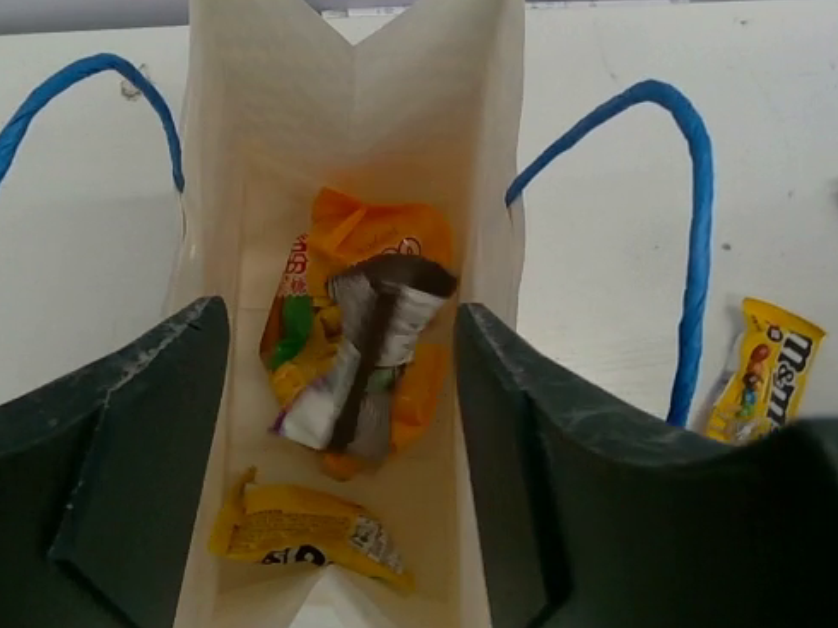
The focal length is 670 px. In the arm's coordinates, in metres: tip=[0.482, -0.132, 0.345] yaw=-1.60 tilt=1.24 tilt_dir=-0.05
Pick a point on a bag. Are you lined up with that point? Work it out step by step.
Bag: pixel (402, 115)
Spot straight below the gripper: (321, 411)
Gap right in the picture ≈ 0.033 m
Gap up in the picture ≈ 0.131 m
Picture right, in the arm's axes = (cos(yaw), sin(yaw)) = (cos(-1.60), sin(-1.60)) = (-0.029, -1.000)
Picture up, in the arm's axes = (-sin(yaw), cos(yaw)) = (1.000, -0.029)
Move = gap right × picture right + gap up × picture up = 0.033 × (-0.029, -1.000) + 0.131 × (1.000, -0.029) = (0.130, -0.037) m
Target = tip + move = (0.482, -0.132) + (0.130, -0.037) = (0.612, -0.169) m
Distance to move = √(0.130² + (-0.037)²) = 0.135 m
Lined up (within 0.02 m)? 0.135 ≥ 0.02, so no
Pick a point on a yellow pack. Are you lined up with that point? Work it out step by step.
Yellow pack: pixel (760, 397)
Spot straight below the gripper: (321, 411)
Gap right in the picture ≈ 0.296 m
Gap up in the picture ≈ 0.023 m
Picture right, in the arm's axes = (cos(yaw), sin(yaw)) = (cos(-1.60), sin(-1.60)) = (-0.029, -1.000)
Picture up, in the arm's axes = (-sin(yaw), cos(yaw)) = (1.000, -0.029)
Move = gap right × picture right + gap up × picture up = 0.296 × (-0.029, -1.000) + 0.023 × (1.000, -0.029) = (0.014, -0.297) m
Target = tip + move = (0.482, -0.132) + (0.014, -0.297) = (0.496, -0.429) m
Distance to move = √(0.014² + (-0.297)²) = 0.297 m
Lined up (within 0.02 m)? 0.297 ≥ 0.02, so no
